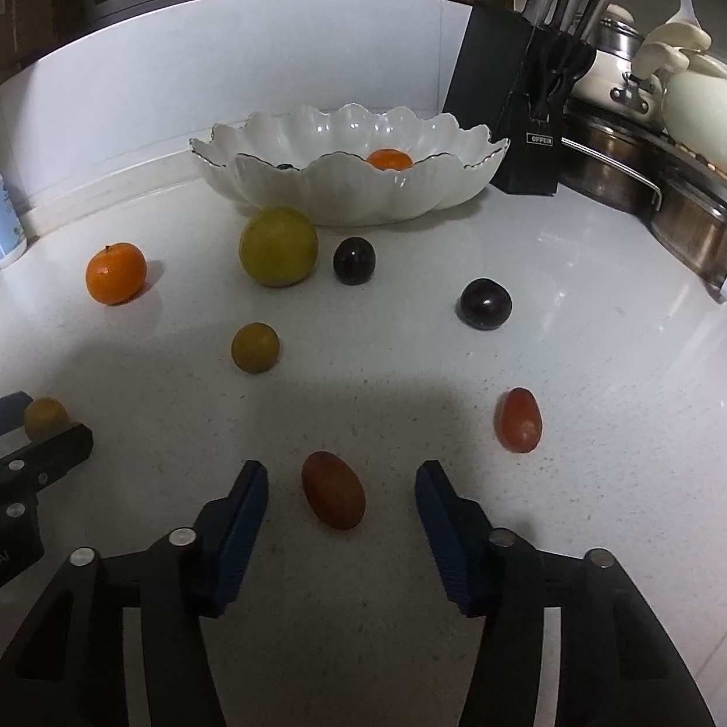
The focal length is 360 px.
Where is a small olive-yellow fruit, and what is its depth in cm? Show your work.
Location: (255, 348)
Endpoints: (237, 367), (274, 330)
Span in the image = √((274 - 237)² + (367 - 330)²) = 52 px
Actual span ≈ 2.4 cm
Depth = focal length · actual span / span in the image = 360 · 2.4 / 52 = 16.6 cm
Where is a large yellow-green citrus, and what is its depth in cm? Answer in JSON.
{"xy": [278, 246], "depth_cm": 18.9}
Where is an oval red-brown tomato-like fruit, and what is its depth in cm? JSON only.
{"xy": [332, 498], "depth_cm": 11.2}
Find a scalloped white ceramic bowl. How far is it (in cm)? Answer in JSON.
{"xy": [430, 192], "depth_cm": 21.0}
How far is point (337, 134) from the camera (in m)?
0.362
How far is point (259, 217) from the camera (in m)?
0.193
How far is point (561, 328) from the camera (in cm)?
18.5
